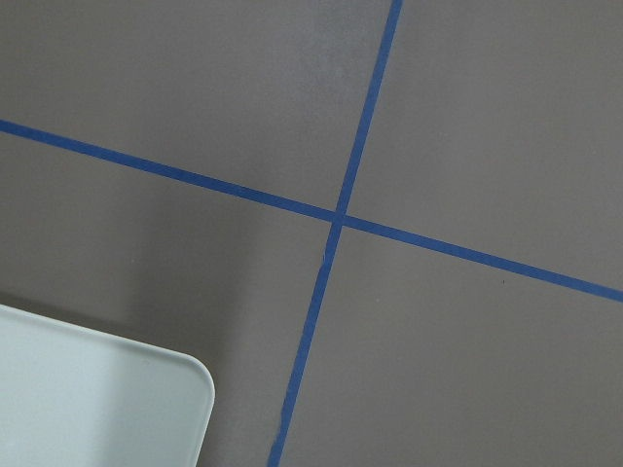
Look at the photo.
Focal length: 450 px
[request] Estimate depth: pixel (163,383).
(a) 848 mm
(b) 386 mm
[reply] b
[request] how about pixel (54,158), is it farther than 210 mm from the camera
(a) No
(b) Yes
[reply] b
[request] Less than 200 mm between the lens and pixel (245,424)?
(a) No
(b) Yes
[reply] a
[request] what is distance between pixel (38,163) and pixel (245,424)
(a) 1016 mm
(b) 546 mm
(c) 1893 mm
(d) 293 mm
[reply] d
